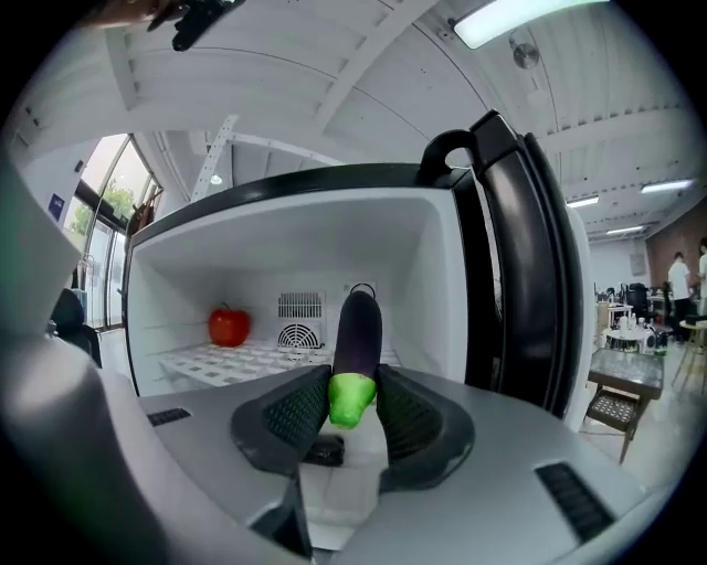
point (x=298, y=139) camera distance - 131 cm.
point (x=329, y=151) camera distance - 148 cm.
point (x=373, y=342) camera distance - 11 cm.
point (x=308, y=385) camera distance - 8 cm.
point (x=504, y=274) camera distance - 6 cm.
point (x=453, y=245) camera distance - 9 cm.
